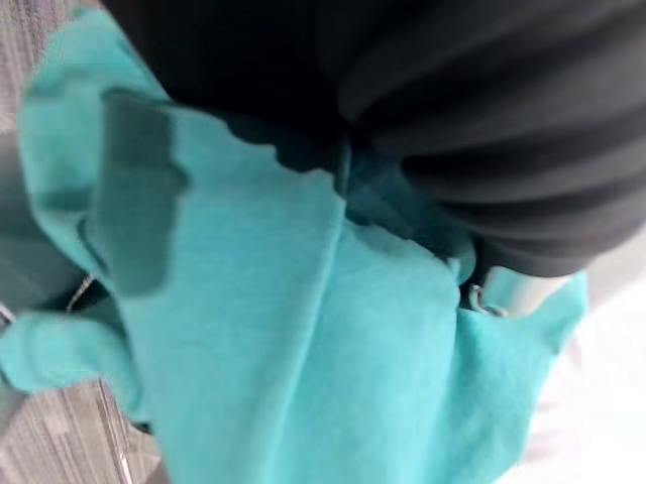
Prompt: I'd like the distance from the camera to the spot at <251, 293>.
[1] 1.8 in
[2] 3.2 in
Response: [2]

Prompt: From the camera, how far is the spot at <170, 140>?
[1] 1.8 in
[2] 1.0 in
[3] 3.2 in
Response: [3]

Prompt: How far into the scene is the spot at <172, 330>, counting from the camera?
[1] 8.8 in
[2] 5.2 in
[3] 3.1 in
Response: [3]

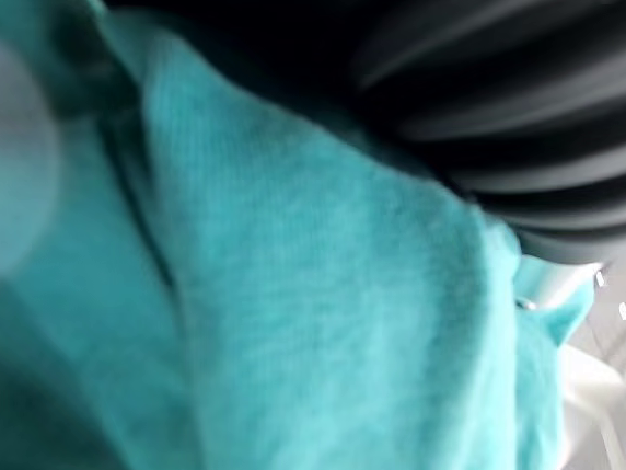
Prompt: I'd like the distance from the camera to the spot at <477, 339>.
[1] 4.1 in
[2] 2.7 in
Response: [2]

Prompt: From the camera, how far is the spot at <619, 141>?
[1] 0.8 in
[2] 1.4 in
[3] 0.5 in
[4] 2.4 in
Response: [4]

Prompt: How far into the scene is the spot at <88, 373>, counting from the camera?
[1] 2.4 in
[2] 5.1 in
[3] 11.0 in
Response: [1]

